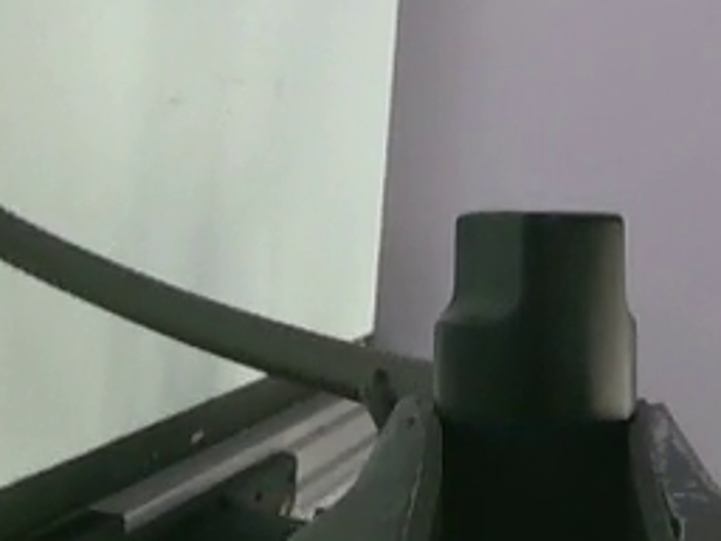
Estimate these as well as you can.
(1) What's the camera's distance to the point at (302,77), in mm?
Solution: 680 millimetres
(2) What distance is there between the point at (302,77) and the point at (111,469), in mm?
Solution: 255 millimetres
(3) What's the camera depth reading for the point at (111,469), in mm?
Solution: 574 millimetres
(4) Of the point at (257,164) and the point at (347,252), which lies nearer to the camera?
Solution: the point at (257,164)
